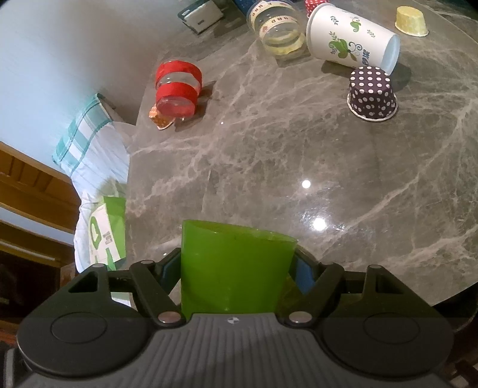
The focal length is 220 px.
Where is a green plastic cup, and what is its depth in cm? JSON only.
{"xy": [234, 270], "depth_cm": 9.6}
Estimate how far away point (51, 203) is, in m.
1.456
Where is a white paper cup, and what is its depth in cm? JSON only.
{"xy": [336, 32], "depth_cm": 14.4}
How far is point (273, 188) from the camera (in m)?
0.189
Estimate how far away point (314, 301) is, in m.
0.064
